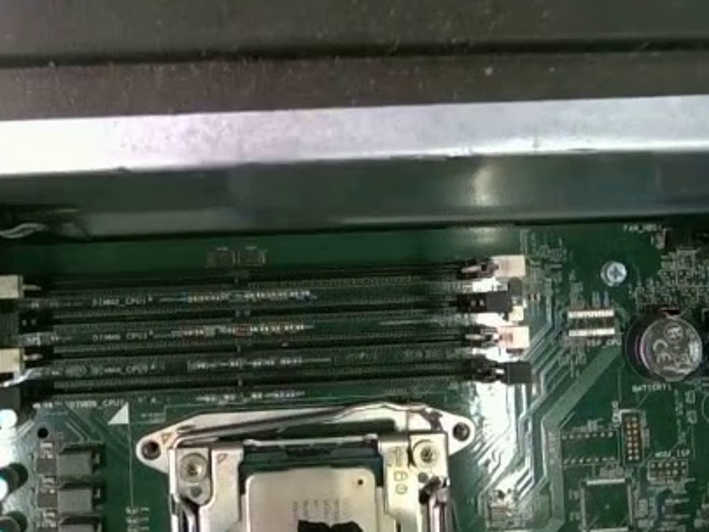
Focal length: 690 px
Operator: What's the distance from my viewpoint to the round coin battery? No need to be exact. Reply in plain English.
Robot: I'd estimate 212 mm.
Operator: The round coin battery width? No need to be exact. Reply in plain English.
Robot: Around 24 mm, I'd say.
